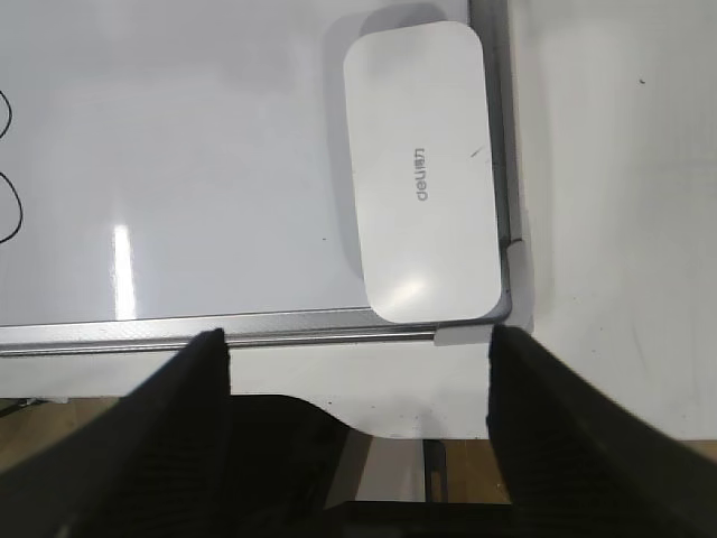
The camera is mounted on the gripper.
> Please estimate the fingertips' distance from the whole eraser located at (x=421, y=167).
144 millimetres
